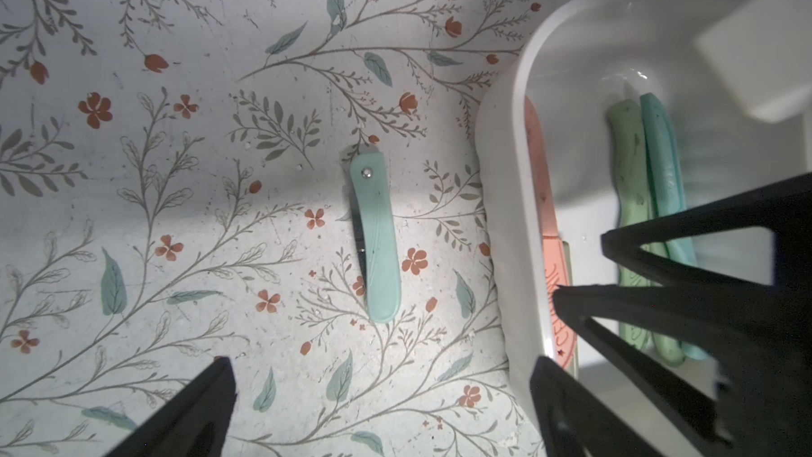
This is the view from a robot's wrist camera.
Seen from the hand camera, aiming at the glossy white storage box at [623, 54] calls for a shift up.
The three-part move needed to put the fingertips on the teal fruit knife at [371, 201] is 1 cm left, 1 cm up and 10 cm forward.
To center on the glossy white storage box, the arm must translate right.
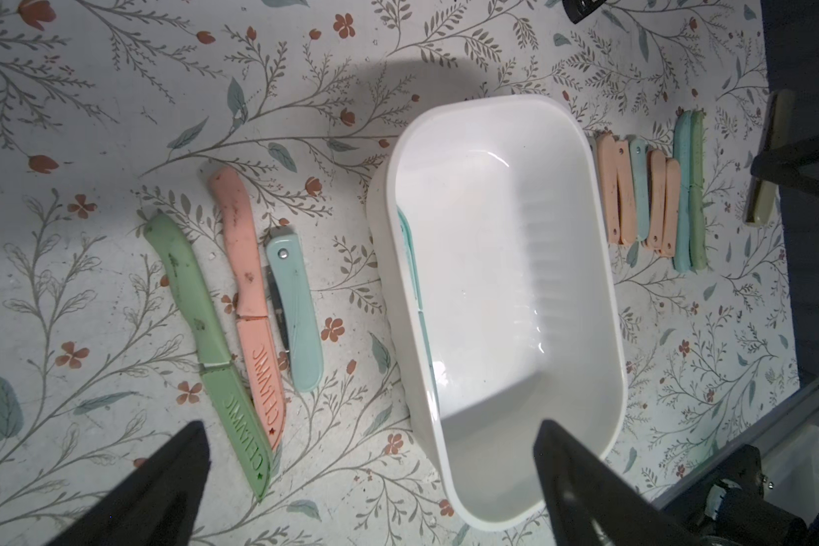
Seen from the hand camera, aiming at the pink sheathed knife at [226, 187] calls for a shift up.
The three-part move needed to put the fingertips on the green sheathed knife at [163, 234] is 12 cm left, 1 cm up and 11 cm forward.
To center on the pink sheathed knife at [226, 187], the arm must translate left.
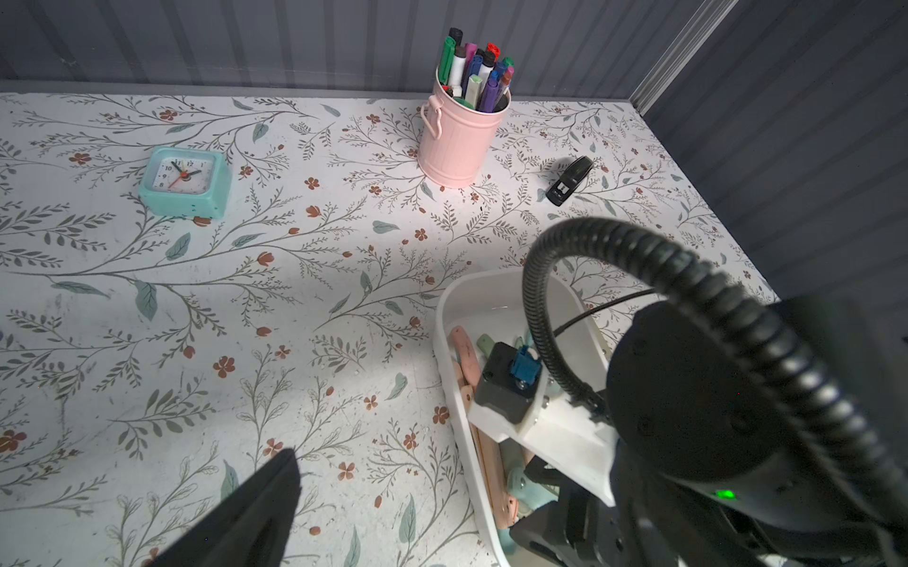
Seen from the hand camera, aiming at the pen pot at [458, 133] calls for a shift up.
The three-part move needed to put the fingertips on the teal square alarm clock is 26 cm left, 3 cm up and 25 cm forward.
